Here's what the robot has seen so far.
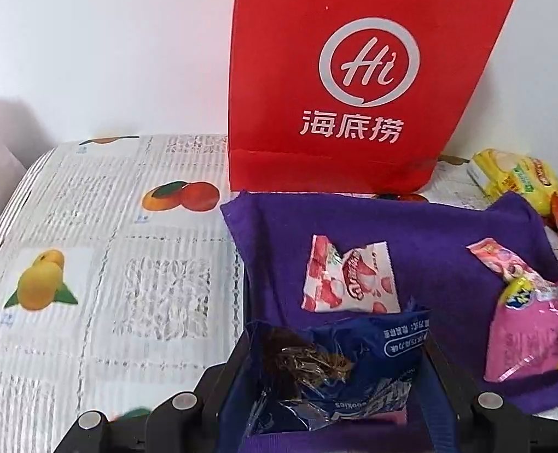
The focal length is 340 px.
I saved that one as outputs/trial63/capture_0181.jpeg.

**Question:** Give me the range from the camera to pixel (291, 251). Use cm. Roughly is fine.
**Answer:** 29cm

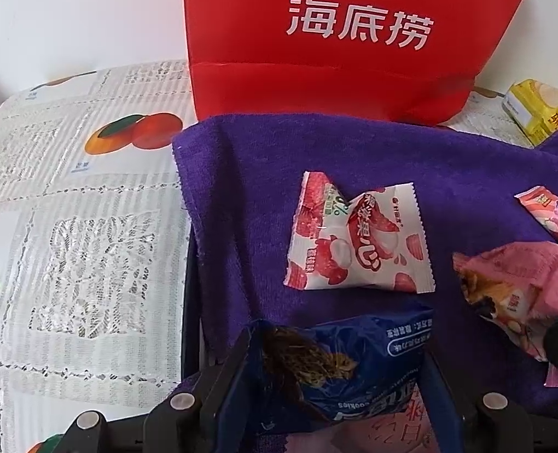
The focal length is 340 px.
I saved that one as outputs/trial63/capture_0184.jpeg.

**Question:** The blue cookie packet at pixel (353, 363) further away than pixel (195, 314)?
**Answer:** no

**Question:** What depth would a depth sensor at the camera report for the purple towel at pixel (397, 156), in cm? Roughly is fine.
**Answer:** 21cm

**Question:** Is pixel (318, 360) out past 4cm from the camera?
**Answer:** yes

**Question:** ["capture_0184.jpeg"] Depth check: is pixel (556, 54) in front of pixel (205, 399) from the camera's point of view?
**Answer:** no

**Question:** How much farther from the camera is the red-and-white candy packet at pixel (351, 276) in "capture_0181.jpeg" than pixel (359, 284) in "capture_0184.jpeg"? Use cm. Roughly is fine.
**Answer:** 10cm

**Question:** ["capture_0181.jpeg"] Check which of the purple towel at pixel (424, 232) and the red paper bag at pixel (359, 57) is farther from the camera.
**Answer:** the purple towel

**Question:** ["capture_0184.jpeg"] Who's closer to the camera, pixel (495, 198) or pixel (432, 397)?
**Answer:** pixel (432, 397)

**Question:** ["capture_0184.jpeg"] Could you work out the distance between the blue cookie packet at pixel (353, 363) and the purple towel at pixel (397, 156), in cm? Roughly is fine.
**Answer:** 16cm

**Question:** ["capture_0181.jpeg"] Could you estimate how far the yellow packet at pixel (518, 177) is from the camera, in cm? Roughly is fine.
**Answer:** 35cm

